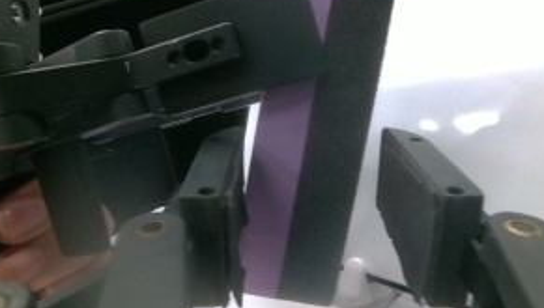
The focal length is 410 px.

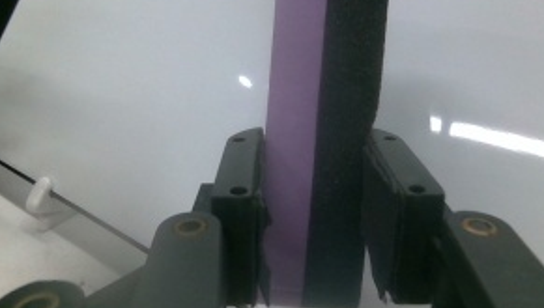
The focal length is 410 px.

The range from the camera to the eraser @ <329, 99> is 9.1 cm.
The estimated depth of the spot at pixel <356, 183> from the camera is 9.7 cm.
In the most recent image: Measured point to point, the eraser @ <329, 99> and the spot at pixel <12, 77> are 29.9 cm apart.
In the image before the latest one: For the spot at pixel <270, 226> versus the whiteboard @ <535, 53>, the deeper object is the whiteboard @ <535, 53>.
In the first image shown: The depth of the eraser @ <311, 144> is 8.9 cm.
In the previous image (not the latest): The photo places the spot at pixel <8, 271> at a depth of 10.1 cm.
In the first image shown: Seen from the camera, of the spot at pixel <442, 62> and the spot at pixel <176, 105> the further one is the spot at pixel <442, 62>.
